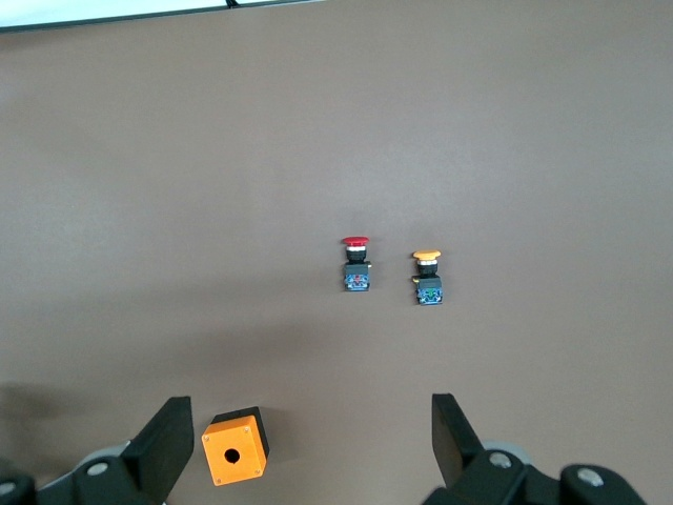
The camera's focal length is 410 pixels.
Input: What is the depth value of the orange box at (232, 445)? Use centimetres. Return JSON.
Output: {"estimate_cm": 57.3}
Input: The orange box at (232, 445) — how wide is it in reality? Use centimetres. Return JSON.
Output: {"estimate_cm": 8.4}
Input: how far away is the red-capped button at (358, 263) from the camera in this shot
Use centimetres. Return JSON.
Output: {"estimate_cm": 59.6}
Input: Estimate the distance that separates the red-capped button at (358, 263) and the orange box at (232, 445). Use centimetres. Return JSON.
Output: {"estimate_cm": 31.4}
